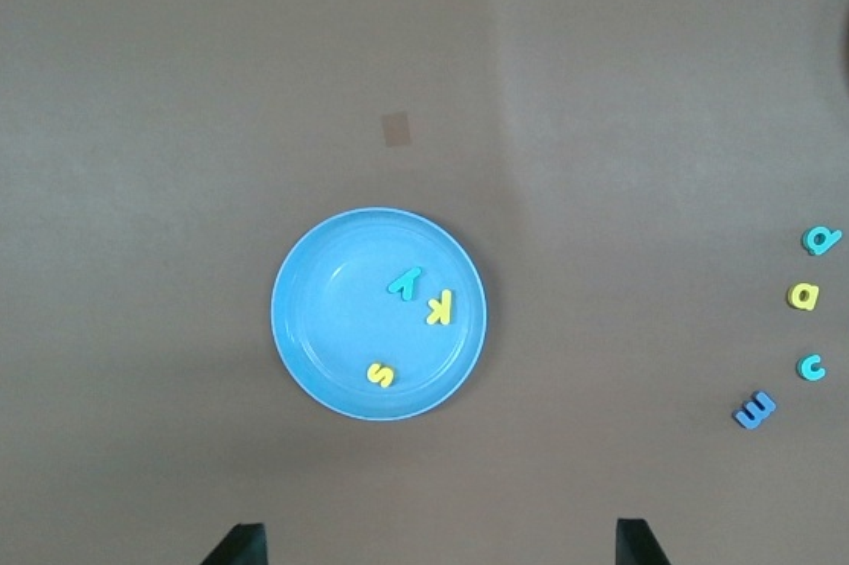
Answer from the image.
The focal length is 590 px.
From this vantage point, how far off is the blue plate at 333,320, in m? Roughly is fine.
I'd estimate 0.56 meters.
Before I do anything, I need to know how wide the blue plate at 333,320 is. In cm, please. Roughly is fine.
I'd estimate 20 centimeters.
